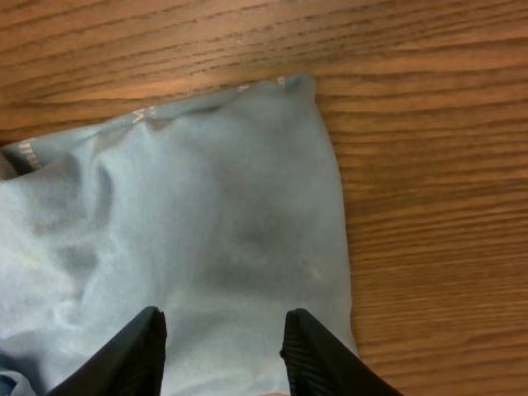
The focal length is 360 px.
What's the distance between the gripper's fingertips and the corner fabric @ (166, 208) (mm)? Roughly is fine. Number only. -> 99
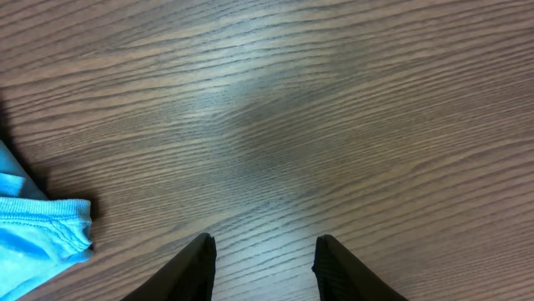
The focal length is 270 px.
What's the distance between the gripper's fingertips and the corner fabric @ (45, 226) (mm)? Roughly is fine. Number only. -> 236
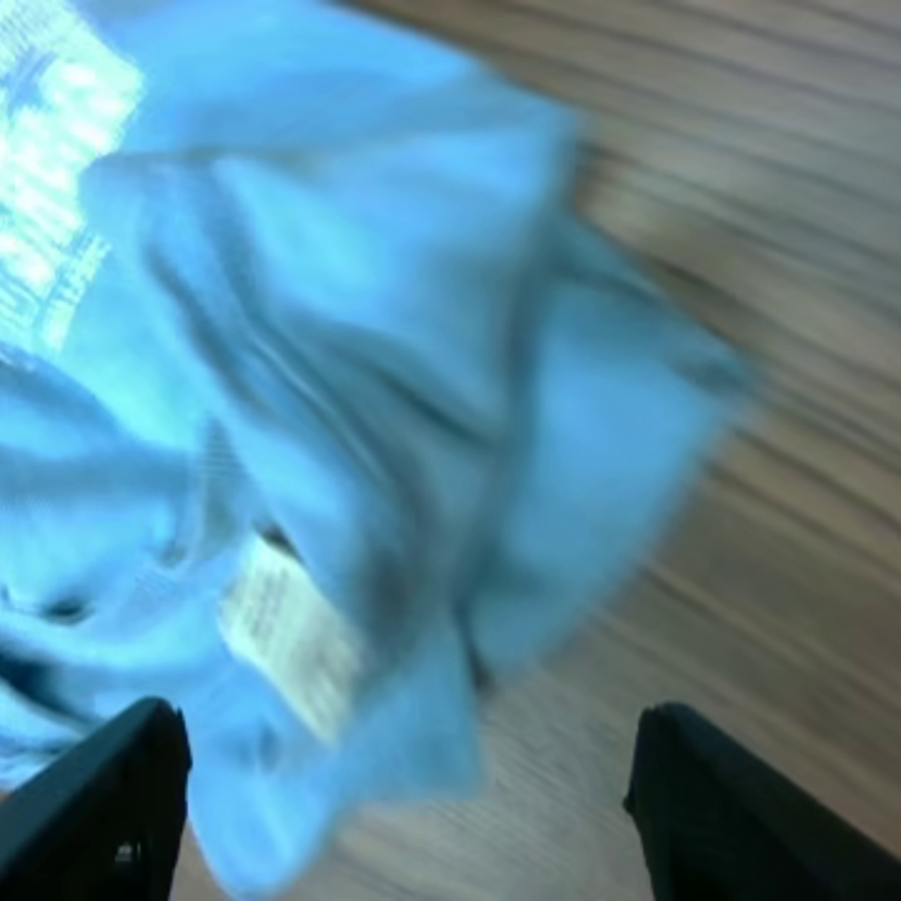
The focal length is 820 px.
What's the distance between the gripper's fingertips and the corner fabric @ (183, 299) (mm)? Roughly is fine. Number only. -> 80
